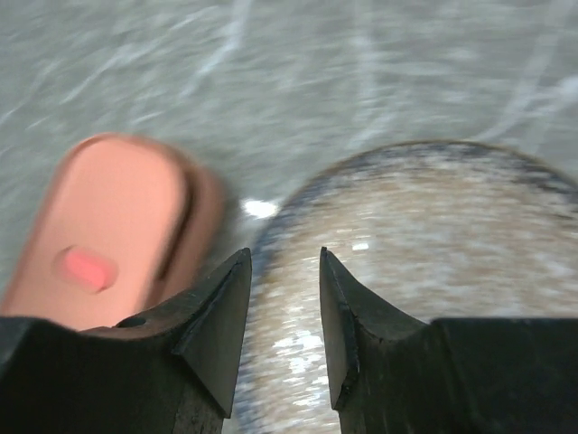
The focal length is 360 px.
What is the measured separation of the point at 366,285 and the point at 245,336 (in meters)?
0.094

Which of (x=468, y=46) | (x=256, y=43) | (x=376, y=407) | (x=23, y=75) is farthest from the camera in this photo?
(x=23, y=75)

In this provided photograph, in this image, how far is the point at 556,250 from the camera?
0.732 ft

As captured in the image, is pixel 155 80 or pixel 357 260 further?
pixel 155 80

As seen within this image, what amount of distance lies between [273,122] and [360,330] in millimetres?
243

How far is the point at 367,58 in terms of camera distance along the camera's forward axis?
281mm

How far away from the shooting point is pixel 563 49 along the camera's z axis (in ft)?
0.821

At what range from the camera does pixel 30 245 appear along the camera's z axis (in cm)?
25.1

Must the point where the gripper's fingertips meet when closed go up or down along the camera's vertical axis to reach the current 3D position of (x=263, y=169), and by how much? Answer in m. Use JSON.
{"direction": "up", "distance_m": 0.055}

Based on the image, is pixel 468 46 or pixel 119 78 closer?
pixel 468 46

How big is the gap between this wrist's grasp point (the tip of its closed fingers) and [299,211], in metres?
0.110

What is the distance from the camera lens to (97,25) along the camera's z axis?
1.144 feet

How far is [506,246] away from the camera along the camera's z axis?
23.0cm

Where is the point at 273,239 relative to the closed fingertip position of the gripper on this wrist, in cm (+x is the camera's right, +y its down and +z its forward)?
(-1.1, -0.1, 10.8)

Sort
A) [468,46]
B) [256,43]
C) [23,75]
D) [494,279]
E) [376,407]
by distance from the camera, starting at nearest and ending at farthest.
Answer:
[376,407] → [494,279] → [468,46] → [256,43] → [23,75]

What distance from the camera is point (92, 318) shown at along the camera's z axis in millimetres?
233

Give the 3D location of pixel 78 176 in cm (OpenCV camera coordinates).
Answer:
(-15.6, -2.7, 25.1)

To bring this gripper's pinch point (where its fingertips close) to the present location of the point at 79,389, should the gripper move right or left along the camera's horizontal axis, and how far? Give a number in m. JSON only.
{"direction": "left", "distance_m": 0.020}

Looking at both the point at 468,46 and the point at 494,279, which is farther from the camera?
the point at 468,46

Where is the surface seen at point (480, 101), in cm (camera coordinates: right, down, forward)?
(13.5, -8.3, 25.7)

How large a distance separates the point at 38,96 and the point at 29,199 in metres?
0.106

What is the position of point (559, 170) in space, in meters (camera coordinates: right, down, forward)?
(0.179, -0.030, 0.239)

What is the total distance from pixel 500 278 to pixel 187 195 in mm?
213

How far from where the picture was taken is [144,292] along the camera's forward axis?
8.96 inches

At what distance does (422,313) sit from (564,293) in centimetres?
8.6

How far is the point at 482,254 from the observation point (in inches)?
9.17

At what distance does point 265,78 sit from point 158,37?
12.0 cm
